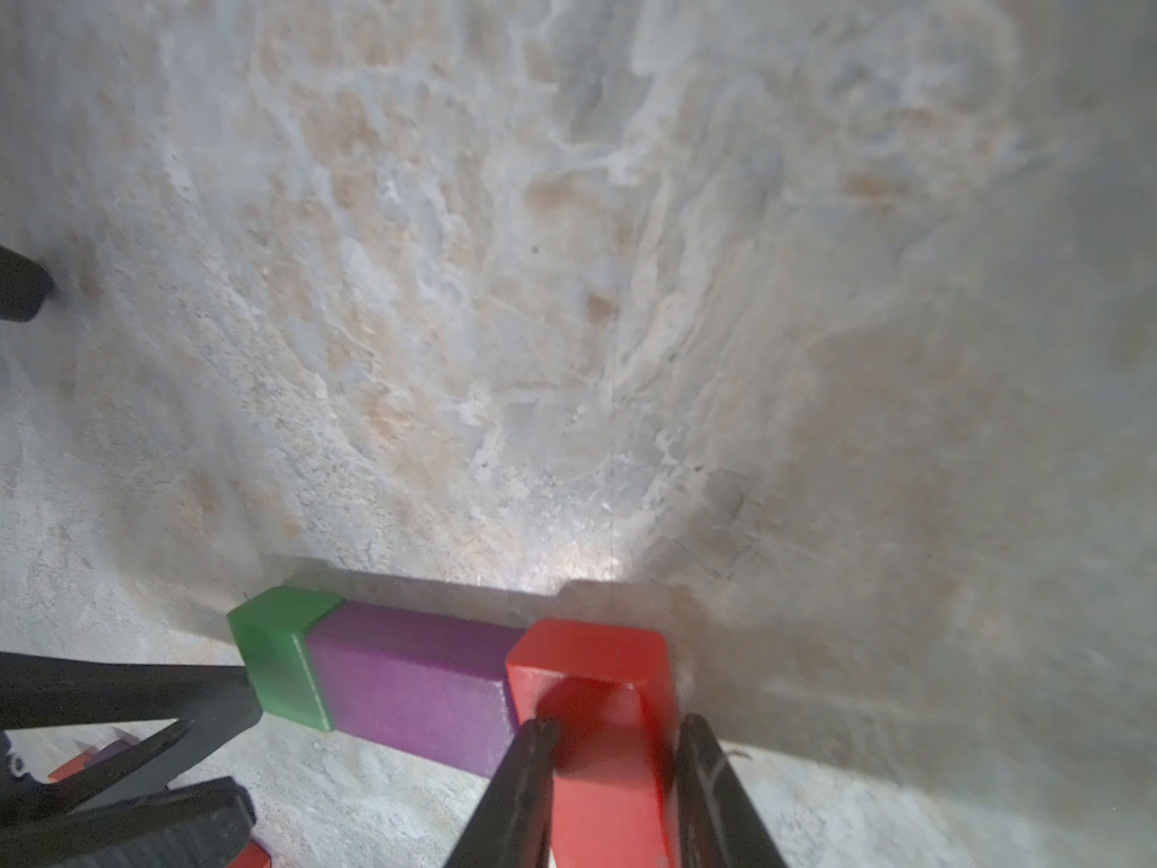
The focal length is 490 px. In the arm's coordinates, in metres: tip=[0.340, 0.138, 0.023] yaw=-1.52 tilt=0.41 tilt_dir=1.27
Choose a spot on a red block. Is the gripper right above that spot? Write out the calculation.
Red block: pixel (586, 673)
Where the gripper would land: (616, 733)
Error right in the image ≈ -0.004 m
Error up in the image ≈ 0.016 m
Image right, in the arm's axes = (cos(yaw), sin(yaw)) = (cos(-1.52), sin(-1.52)) = (0.051, -0.999)
Image up, in the arm's axes = (-sin(yaw), cos(yaw)) = (0.999, 0.051)
Move = error right × image right + error up × image up = -0.004 × (0.051, -0.999) + 0.016 × (0.999, 0.051) = (0.016, 0.005) m
Goal = tip + move = (0.340, 0.138) + (0.016, 0.005) = (0.356, 0.143) m
Distance to move = √(0.016² + 0.005²) = 0.017 m
Lined up (within 0.02 m)? 0.017 < 0.02, so yes
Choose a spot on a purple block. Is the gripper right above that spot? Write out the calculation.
Purple block: pixel (412, 670)
Where the gripper would land: (616, 733)
Error right in the image ≈ -0.046 m
Error up in the image ≈ 0.003 m
Image right, in the arm's axes = (cos(yaw), sin(yaw)) = (cos(-1.52), sin(-1.52)) = (0.051, -0.999)
Image up, in the arm's axes = (-sin(yaw), cos(yaw)) = (0.999, 0.051)
Move = error right × image right + error up × image up = -0.046 × (0.051, -0.999) + 0.003 × (0.999, 0.051) = (0.001, 0.046) m
Goal = tip + move = (0.340, 0.138) + (0.001, 0.046) = (0.341, 0.184) m
Distance to move = √(0.001² + 0.046²) = 0.046 m
Lined up (within 0.02 m)? 0.046 ≥ 0.02, so no
